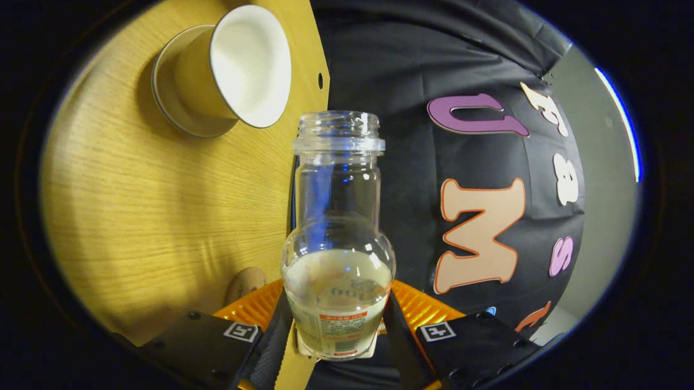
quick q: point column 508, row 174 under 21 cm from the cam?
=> no
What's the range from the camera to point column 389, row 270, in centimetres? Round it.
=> 10 cm
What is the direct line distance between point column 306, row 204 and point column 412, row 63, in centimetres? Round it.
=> 78 cm
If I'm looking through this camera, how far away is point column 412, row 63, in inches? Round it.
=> 22 in
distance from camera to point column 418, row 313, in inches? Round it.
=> 3 in
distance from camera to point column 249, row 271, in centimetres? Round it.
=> 18 cm
